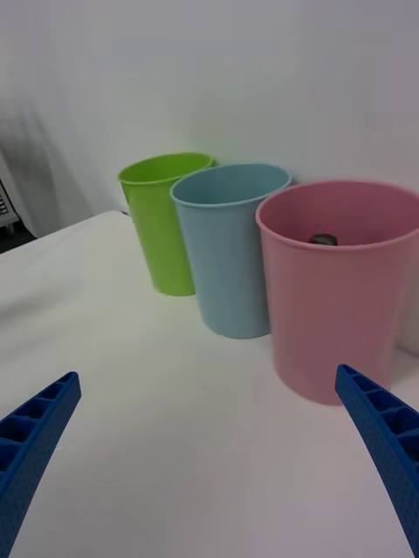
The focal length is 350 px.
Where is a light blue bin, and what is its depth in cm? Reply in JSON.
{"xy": [222, 237], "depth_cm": 42.7}
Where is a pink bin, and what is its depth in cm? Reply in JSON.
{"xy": [318, 310], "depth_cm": 33.7}
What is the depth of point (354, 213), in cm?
41.5
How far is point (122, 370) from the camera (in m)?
0.512
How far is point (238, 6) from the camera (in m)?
0.428
